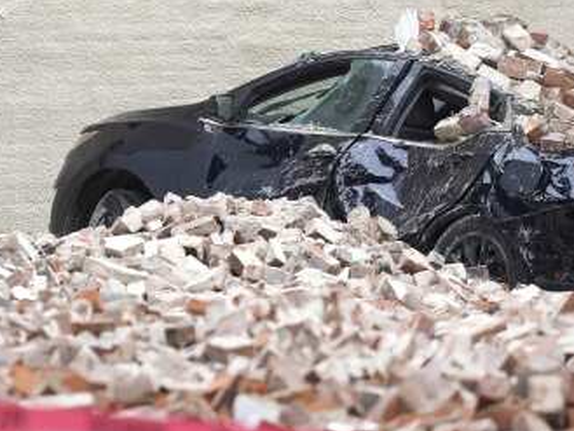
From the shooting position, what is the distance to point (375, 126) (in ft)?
83.4

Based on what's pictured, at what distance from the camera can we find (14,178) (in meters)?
36.6

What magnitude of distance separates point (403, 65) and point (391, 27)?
10943 millimetres

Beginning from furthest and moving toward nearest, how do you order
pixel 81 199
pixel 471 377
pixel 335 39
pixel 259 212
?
pixel 335 39
pixel 81 199
pixel 259 212
pixel 471 377

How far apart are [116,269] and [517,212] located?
3774 millimetres

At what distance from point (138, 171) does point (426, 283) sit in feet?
18.8

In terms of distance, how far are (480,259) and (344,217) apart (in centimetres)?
140

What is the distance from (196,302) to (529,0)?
1972 centimetres

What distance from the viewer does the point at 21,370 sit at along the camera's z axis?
14.4 metres

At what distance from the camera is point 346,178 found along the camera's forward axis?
25214 millimetres

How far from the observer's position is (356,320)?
54.6ft

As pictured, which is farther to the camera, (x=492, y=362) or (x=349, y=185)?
(x=349, y=185)

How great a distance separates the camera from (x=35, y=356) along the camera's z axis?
1540cm

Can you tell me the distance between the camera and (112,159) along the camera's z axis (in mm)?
27733

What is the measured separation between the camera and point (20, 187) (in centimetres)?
3662

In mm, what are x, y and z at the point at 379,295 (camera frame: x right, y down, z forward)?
(397, 345, 20219)

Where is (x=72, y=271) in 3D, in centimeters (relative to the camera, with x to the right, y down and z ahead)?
(-96, 25, 2103)

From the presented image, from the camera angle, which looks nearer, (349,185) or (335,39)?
(349,185)

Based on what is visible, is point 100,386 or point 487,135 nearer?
point 100,386

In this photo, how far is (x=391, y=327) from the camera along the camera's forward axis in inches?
647

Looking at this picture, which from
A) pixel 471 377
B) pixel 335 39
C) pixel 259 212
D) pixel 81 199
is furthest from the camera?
pixel 335 39

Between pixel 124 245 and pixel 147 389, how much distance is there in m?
8.15

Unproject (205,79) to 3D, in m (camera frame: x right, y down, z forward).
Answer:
(-0.64, -1.06, 36.64)
